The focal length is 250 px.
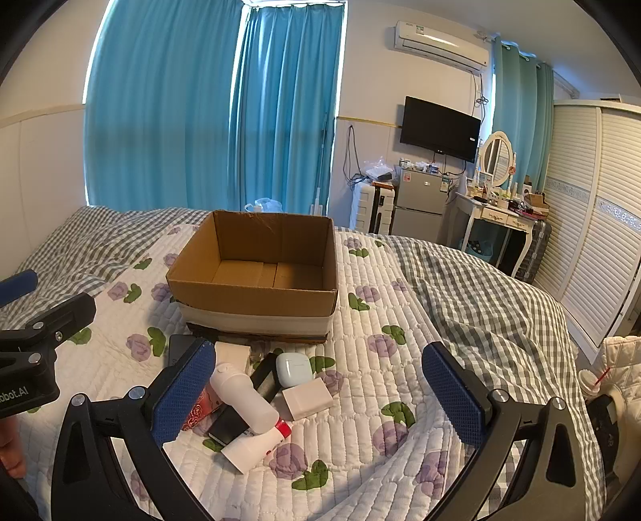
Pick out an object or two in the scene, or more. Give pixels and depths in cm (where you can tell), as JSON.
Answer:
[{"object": "empty open cardboard box", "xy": [257, 299], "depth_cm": 28.3}, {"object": "dressing table", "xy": [497, 217], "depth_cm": 156.9}, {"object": "white cube", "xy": [307, 399], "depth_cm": 26.4}, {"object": "white wardrobe", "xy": [601, 225]}, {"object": "floral quilt", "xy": [381, 361], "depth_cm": 31.3}, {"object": "white tube", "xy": [257, 443], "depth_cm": 19.8}]

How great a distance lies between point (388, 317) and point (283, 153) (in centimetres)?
209.3

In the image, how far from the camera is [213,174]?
1.81 meters

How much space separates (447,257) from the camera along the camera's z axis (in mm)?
576

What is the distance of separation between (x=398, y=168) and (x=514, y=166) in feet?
4.05

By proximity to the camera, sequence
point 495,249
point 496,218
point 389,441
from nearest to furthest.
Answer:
point 389,441
point 496,218
point 495,249

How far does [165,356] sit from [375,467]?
308 millimetres

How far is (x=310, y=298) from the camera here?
287 millimetres

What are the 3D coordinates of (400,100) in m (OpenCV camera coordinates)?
(0.687, -1.446, 1.677)

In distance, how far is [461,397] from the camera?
0.07m

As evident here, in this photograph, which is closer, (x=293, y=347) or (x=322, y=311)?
(x=322, y=311)

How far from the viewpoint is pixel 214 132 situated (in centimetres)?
163.4

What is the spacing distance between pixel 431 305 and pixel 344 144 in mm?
1915

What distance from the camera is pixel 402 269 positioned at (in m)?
0.52

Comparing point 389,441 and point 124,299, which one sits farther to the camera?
point 124,299

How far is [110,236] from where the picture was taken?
411 millimetres

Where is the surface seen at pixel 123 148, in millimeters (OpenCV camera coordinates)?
(-1000, -615, 844)

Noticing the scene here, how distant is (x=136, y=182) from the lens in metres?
1.01
